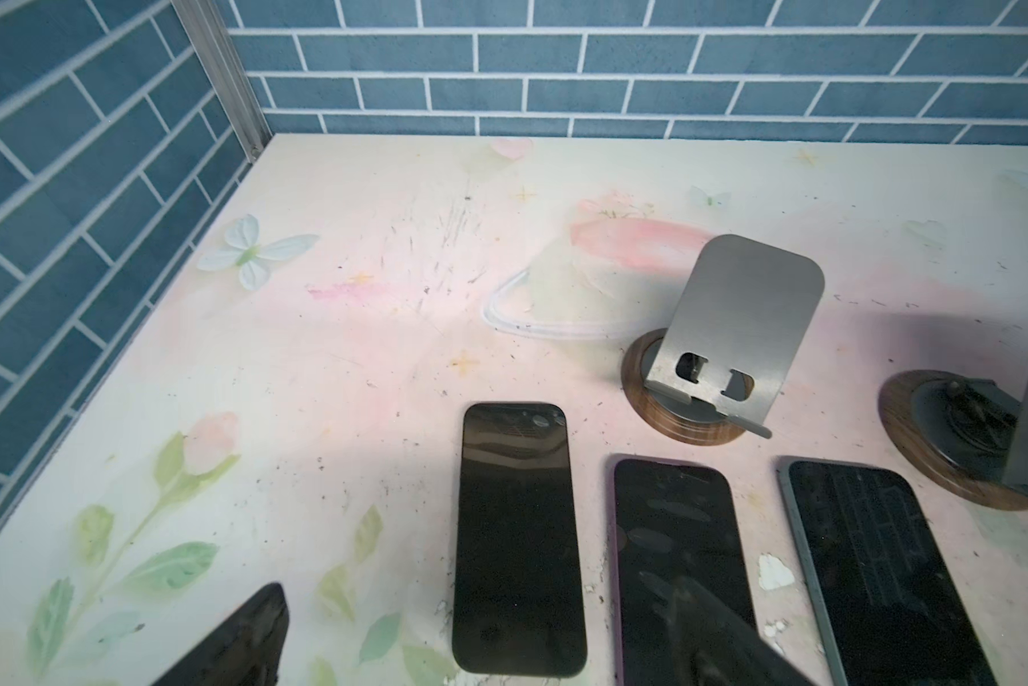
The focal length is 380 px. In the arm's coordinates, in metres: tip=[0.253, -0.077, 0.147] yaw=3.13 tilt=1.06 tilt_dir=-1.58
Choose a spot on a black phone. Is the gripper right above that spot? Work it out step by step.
Black phone: at (517, 630)
Spot straight below the gripper: (472, 630)
Gap right in the image ≈ 0.025 m
Gap up in the image ≈ 0.000 m
Image right, in the arm's axes = (cos(yaw), sin(yaw)) = (cos(3.13), sin(3.13)) = (-1.000, 0.012)
Image up, in the arm's axes = (-sin(yaw), cos(yaw)) = (-0.012, -1.000)
Move = gap right * image right + gap up * image up = 0.025 * (-1.000, 0.012) + 0.000 * (-0.012, -1.000) = (-0.025, 0.000) m
New position = tip + move = (0.253, -0.077) + (-0.025, 0.000) = (0.228, -0.077) m
Distance to move = sqrt((-0.025)^2 + 0.000^2) = 0.025 m
Lined up (within 0.02 m)? 0.025 >= 0.02, so no
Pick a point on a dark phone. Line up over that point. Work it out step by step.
Dark phone: at (678, 536)
Spot straight below the gripper: (472, 630)
Gap right in the image ≈ 0.124 m
Gap up in the image ≈ 0.042 m
Image right, in the arm's axes = (cos(yaw), sin(yaw)) = (cos(3.13), sin(3.13)) = (-1.000, 0.012)
Image up, in the arm's axes = (-sin(yaw), cos(yaw)) = (-0.012, -1.000)
Move = gap right * image right + gap up * image up = 0.124 * (-1.000, 0.012) + 0.042 * (-0.012, -1.000) = (-0.125, -0.041) m
New position = tip + move = (0.253, -0.077) + (-0.125, -0.041) = (0.128, -0.118) m
Distance to move = sqrt((-0.125)^2 + (-0.041)^2) = 0.132 m
Lined up to begin with (within 0.02 m)? 0.132 >= 0.02, so no
